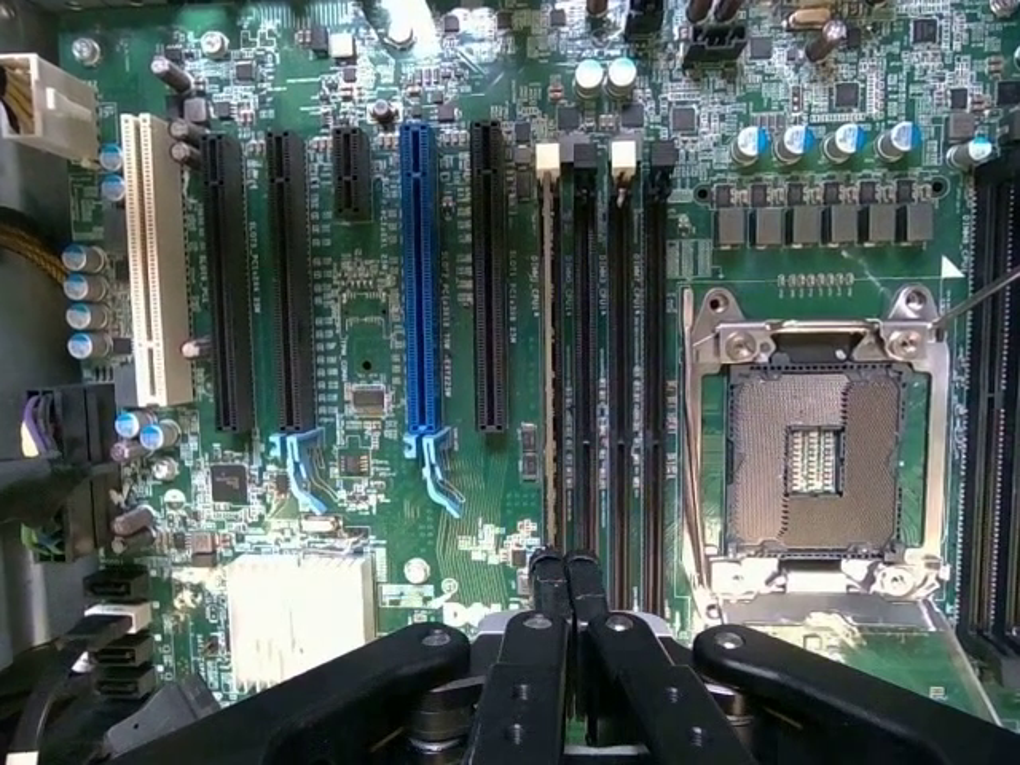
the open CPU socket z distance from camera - 18.6 centimetres
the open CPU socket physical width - 4.8 centimetres
